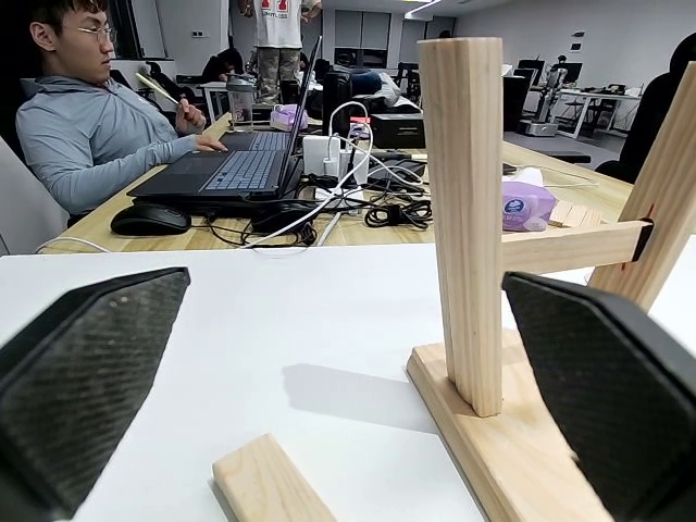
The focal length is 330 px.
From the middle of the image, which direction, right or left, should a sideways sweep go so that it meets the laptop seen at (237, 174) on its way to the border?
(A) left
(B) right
(A) left
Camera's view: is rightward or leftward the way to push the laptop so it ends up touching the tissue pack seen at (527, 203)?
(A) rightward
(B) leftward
(A) rightward
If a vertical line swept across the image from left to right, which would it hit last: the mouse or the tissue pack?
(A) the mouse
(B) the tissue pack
(B) the tissue pack
